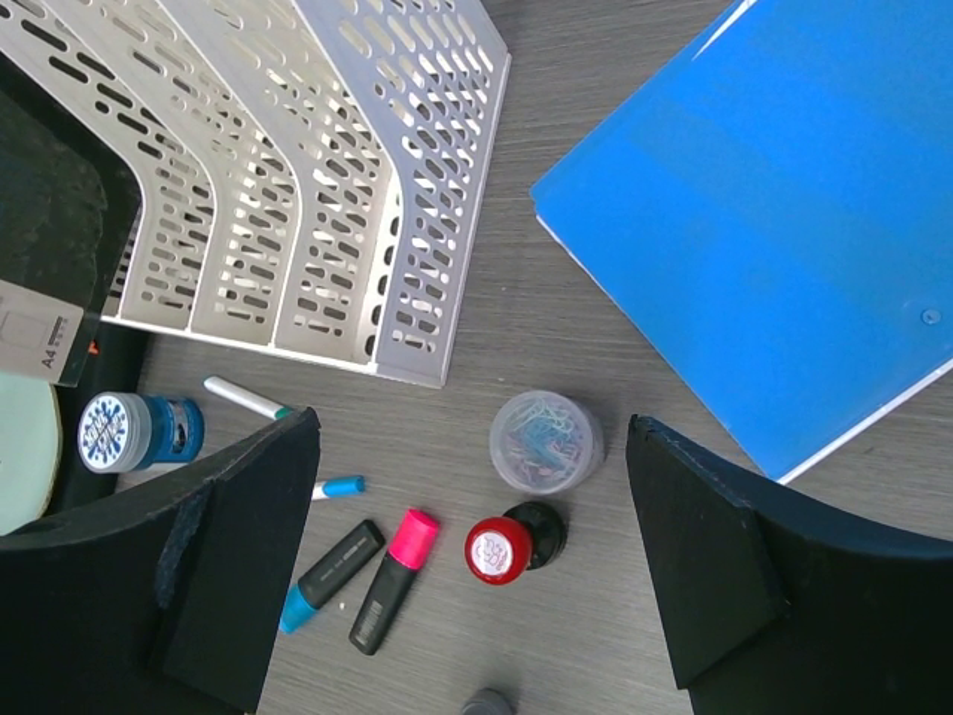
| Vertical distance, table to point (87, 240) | 11.0 centimeters |
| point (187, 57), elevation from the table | 13.7 centimeters |
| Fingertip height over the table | 23.6 centimeters |
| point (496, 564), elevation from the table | 7.4 centimeters |
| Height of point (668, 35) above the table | 0.0 centimeters |
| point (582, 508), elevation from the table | 0.0 centimeters |
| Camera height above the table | 37.3 centimeters |
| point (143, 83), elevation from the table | 15.9 centimeters |
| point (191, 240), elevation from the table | 4.1 centimeters |
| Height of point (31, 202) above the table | 15.0 centimeters |
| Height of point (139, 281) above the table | 7.7 centimeters |
